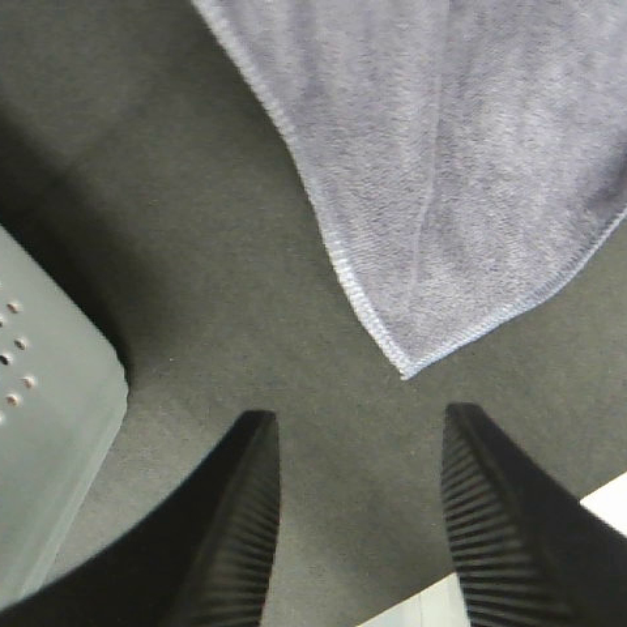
Query: Along the hand's own axes, what displacement gets it to the towel at (x=463, y=171)? No need to be exact.
Result: Should be 4 centimeters right, 3 centimeters up and 13 centimeters forward.
